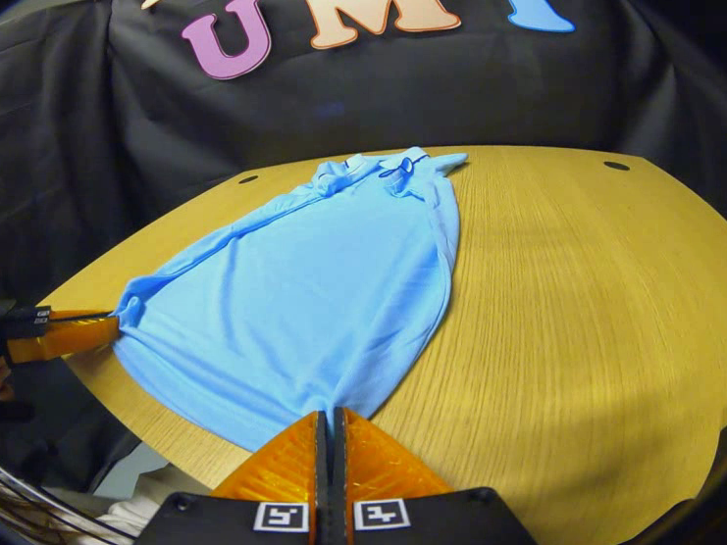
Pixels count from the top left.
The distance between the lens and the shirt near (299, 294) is 25.5cm.
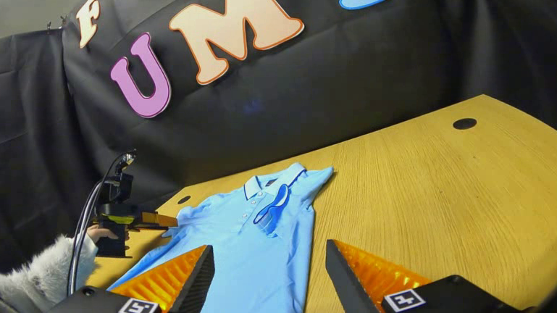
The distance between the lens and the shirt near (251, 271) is 28.5cm.
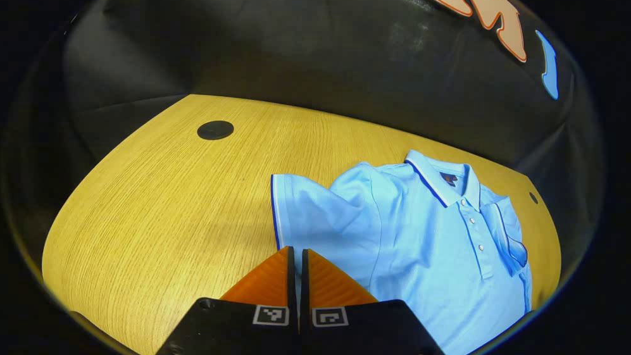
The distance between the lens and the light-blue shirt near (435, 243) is 18.2cm.
